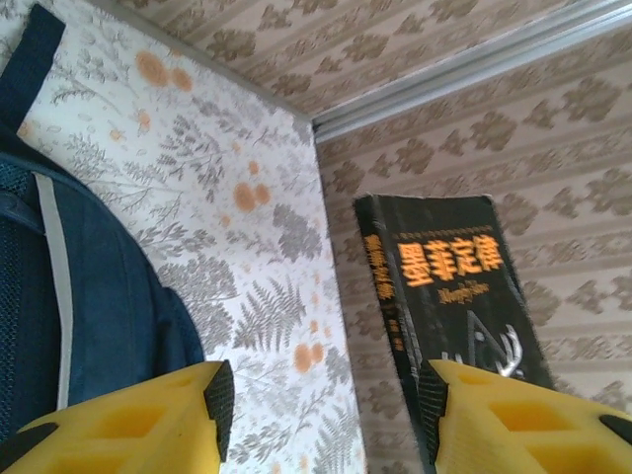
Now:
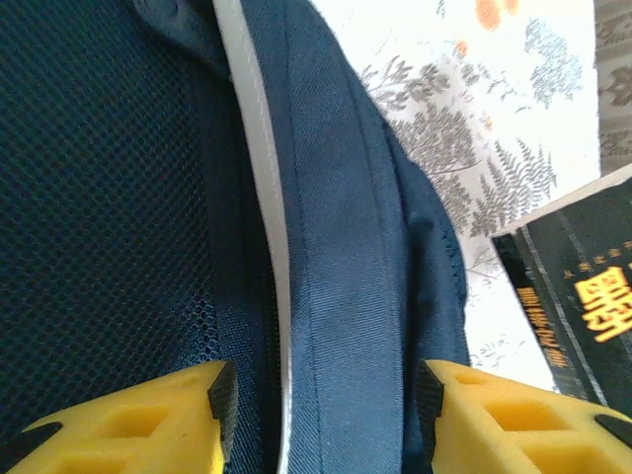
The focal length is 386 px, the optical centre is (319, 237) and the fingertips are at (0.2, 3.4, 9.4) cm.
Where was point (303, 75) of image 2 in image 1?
[90, 234]
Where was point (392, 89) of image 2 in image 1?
[171, 243]
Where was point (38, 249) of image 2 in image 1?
out of view
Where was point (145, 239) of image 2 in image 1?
out of view
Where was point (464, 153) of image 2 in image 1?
[227, 288]
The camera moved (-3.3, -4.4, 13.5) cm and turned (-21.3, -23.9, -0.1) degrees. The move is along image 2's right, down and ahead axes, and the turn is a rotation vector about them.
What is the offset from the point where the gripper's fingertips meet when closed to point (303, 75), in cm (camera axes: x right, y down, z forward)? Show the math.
Match in image 1: (90, 234)
Lens distortion: too large to triangulate
Depth ≈ 11.8 cm
Right of the camera = (x - centre x) * depth / focal length = (303 - 319) * 11.8 / 386 = -0.5 cm
Down from the camera = (y - centre y) * depth / focal length = (75 - 237) * 11.8 / 386 = -5.0 cm
From the fingertips = (right, down, depth) - fingertips = (-0.5, -5.0, 11.8) - (0.2, 3.4, 9.4) = (-0.7, -8.4, 2.4) cm
Between the fingers? no
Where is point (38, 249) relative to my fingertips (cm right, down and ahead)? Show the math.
Match in image 1: out of view, so can't triangulate
Depth ≈ 7.8 cm
Right of the camera = (x - centre x) * depth / focal length = (38 - 319) * 7.8 / 386 = -5.7 cm
Down from the camera = (y - centre y) * depth / focal length = (249 - 237) * 7.8 / 386 = 0.2 cm
From the fingertips = (right, down, depth) - fingertips = (-5.7, 0.2, 7.8) - (0.2, 3.4, 9.4) = (-5.9, -3.2, -1.6) cm
Between the fingers? no
